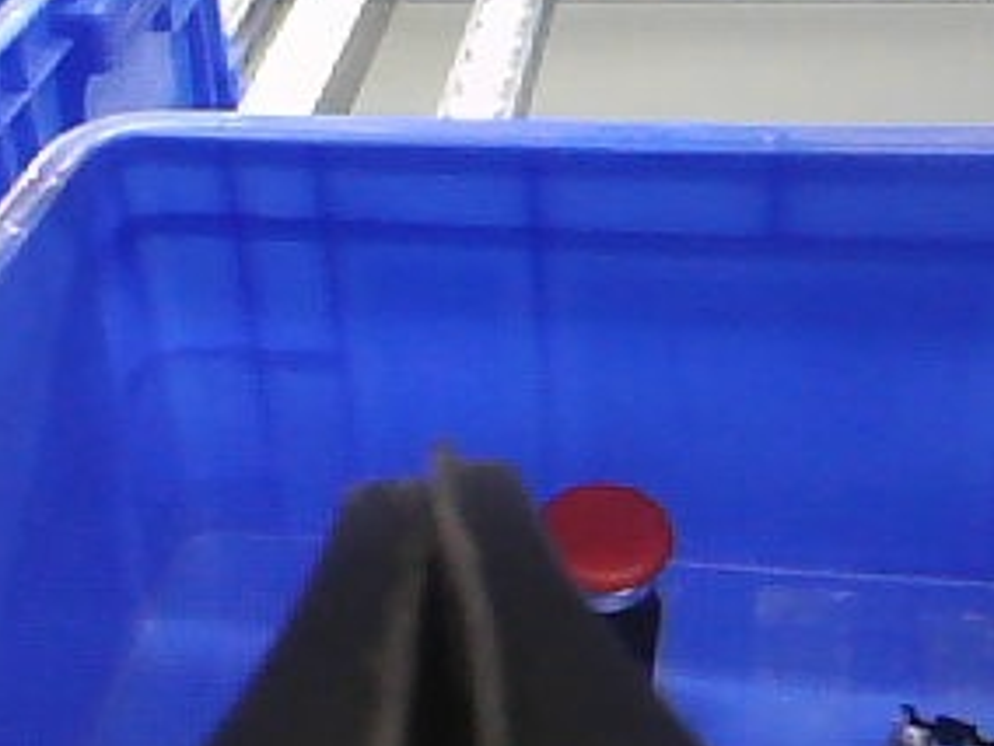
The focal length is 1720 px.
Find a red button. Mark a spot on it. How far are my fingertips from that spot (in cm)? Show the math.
Where the fingertips would meet: at (443, 604), depth ≈ 11.7 cm
Red button: at (614, 530), depth ≈ 47.4 cm
Ahead = object depth − fingertip depth = 47.4 − 11.7 = 35.7 cm
Right of the fingertips ≈ 5.6 cm
Down from the fingertips ≈ 7.8 cm
Straight-line distance = √(ahead² + right² + down²) = √(35.7² + 5.6² + 7.8²) = 37.0 cm
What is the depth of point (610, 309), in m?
0.516
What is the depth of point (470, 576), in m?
0.096
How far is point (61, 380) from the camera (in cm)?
49.6
